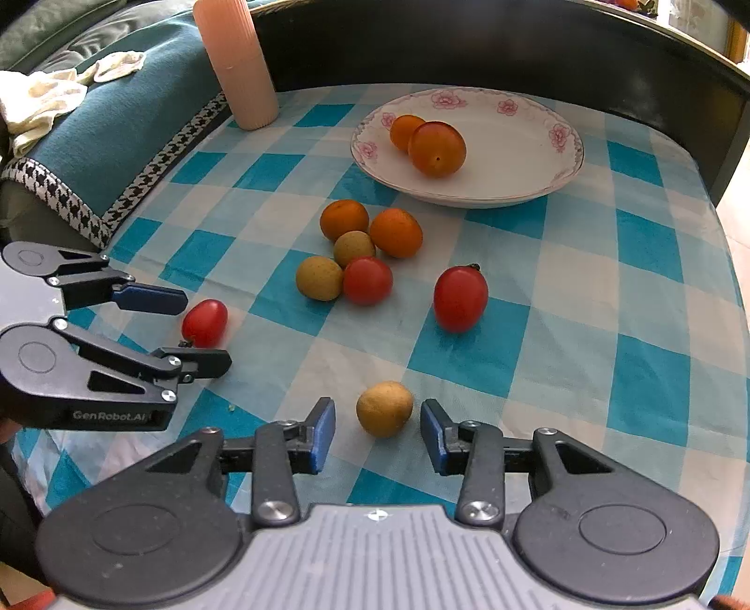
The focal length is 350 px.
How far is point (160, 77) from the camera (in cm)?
27.2
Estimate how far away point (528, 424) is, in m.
0.157
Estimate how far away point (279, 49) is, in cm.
35.0
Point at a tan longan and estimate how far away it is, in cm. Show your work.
Position in the image: (385, 407)
Endpoints: (361, 393), (406, 422)
Size in pixels = √((406 − 361)² + (422 − 393)²) = 54 px
Real size ≈ 2.3 cm
Depth = focal length × real size / size in pixels = 350 × 2.3 / 54 = 14.9 cm
